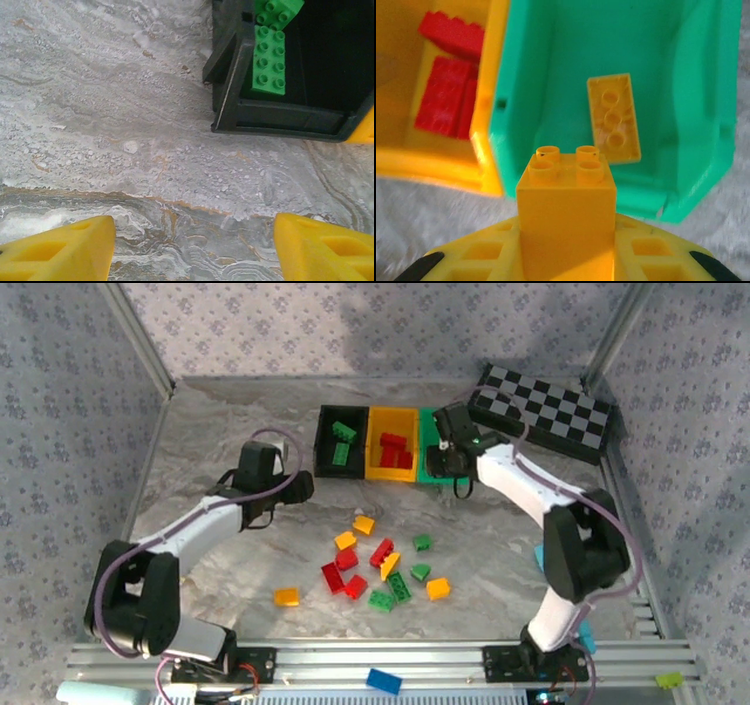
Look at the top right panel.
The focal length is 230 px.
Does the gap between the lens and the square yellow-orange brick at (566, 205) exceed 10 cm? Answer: no
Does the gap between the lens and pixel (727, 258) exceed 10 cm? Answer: yes
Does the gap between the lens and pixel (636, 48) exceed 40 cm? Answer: no
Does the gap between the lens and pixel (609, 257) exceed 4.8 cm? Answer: yes
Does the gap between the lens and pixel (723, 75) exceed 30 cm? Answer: no
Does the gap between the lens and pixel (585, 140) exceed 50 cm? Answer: no
